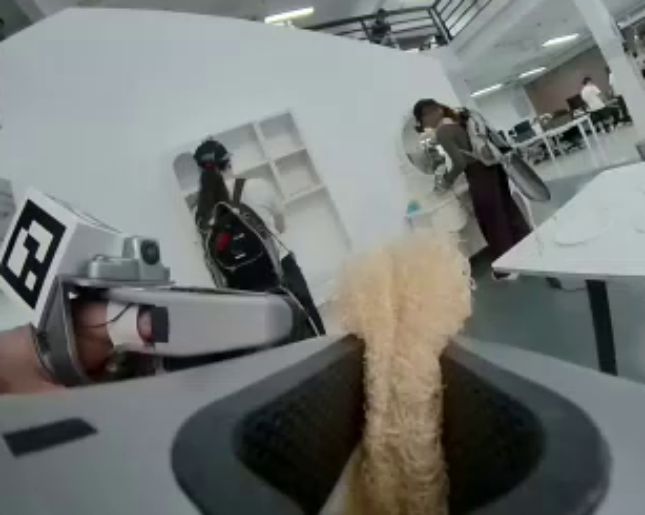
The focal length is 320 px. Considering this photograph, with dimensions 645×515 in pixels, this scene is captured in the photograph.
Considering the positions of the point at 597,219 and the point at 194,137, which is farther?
the point at 194,137

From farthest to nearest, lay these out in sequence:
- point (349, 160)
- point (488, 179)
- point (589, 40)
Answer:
point (589, 40)
point (349, 160)
point (488, 179)

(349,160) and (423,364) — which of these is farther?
(349,160)

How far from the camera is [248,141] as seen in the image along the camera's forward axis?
7.438ft

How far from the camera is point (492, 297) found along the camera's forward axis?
223.4 cm

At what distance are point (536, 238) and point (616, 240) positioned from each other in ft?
0.89

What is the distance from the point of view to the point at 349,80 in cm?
252.5

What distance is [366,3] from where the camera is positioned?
622.1 cm

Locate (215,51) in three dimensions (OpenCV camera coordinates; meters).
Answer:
(-0.925, -1.549, 2.193)

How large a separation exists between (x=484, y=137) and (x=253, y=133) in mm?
1712

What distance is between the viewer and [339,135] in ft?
8.22

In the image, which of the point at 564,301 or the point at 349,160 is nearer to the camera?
the point at 564,301

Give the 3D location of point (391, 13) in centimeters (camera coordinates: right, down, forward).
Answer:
(100.7, -412.5, 430.8)

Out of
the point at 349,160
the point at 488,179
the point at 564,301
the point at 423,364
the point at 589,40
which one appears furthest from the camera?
the point at 589,40

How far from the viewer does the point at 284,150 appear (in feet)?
7.68

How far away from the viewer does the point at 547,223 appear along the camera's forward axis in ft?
2.72

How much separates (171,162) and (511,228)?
255.8 cm

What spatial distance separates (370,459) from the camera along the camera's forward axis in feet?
0.35

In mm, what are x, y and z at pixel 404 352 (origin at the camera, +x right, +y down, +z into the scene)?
(23, 29, 93)

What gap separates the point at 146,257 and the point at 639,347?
1.69 m

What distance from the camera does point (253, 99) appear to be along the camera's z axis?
228.5 centimetres

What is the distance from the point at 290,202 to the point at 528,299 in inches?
72.40

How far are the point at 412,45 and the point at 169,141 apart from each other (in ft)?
15.13
